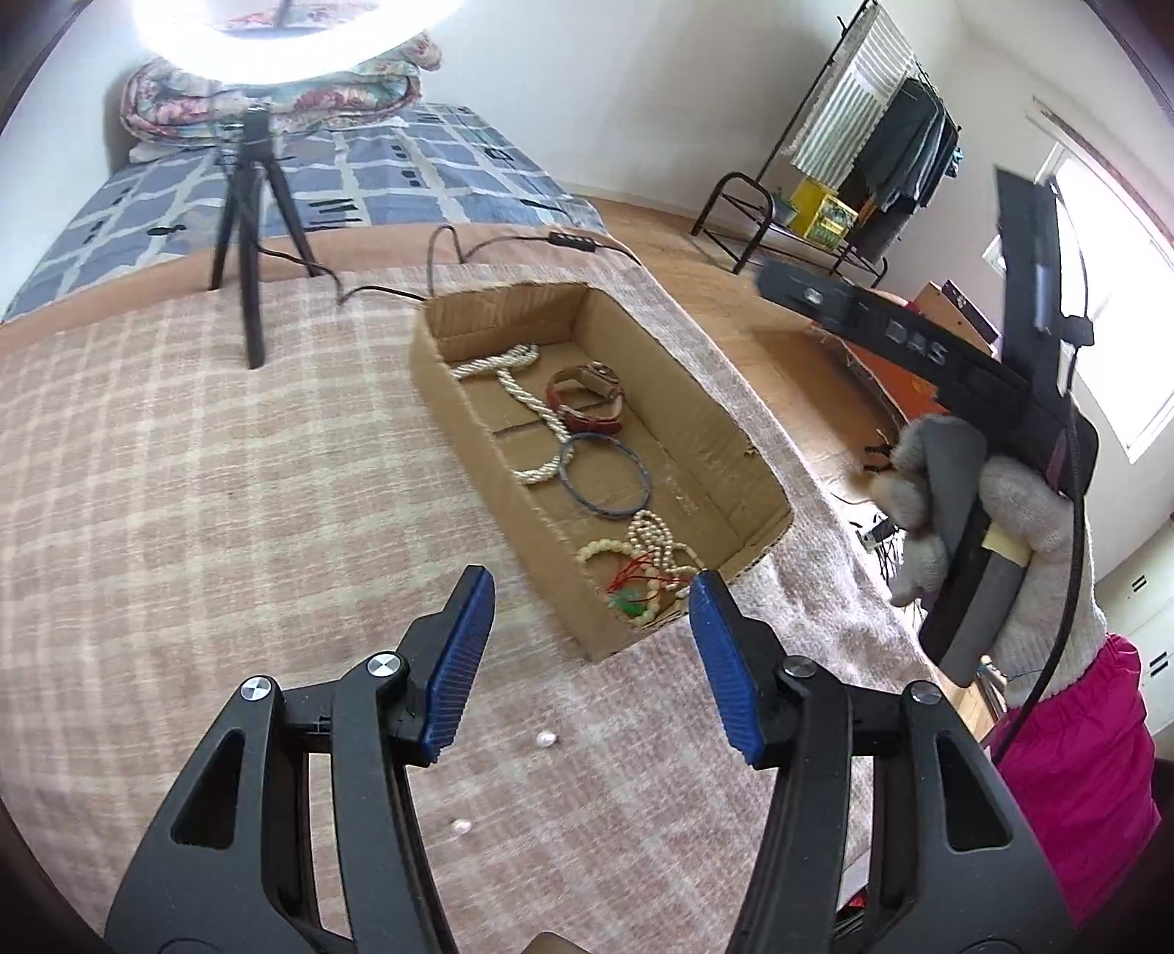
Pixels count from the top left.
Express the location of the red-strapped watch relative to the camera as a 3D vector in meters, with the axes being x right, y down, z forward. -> 0.006, -0.066, 0.352
